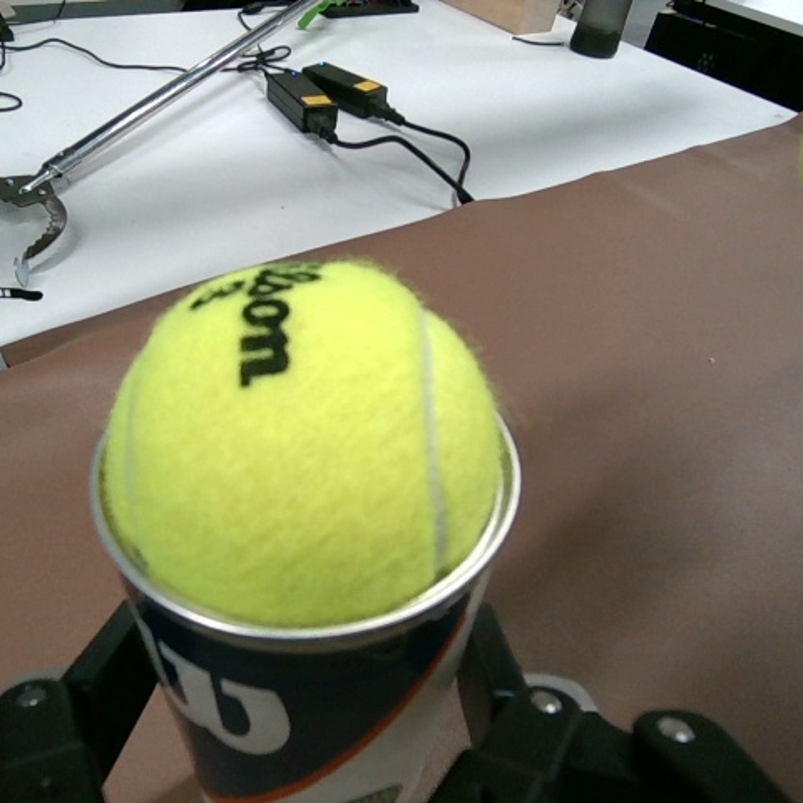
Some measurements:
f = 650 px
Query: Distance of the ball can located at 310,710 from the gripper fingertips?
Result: 6.0 cm
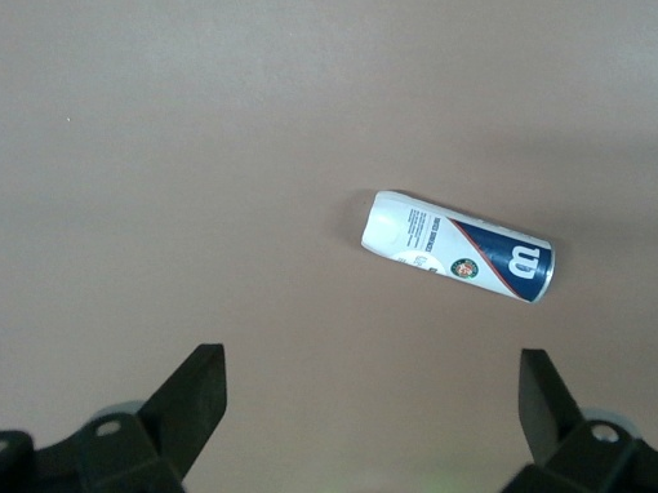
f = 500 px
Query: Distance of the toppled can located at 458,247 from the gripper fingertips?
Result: 38.7 cm
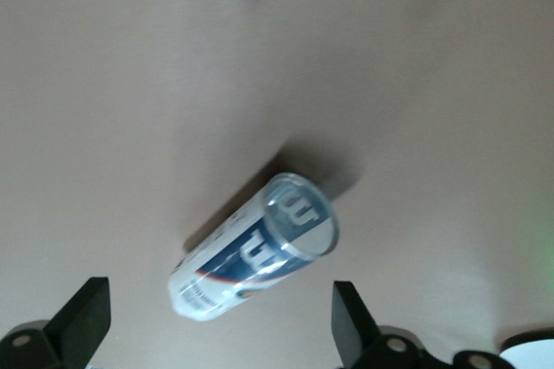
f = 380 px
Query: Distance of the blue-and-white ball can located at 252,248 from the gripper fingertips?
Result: 13.1 cm
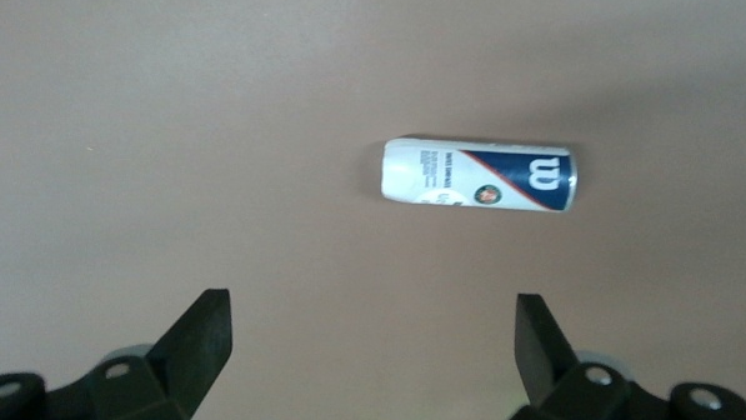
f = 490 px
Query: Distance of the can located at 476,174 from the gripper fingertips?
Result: 37.6 cm
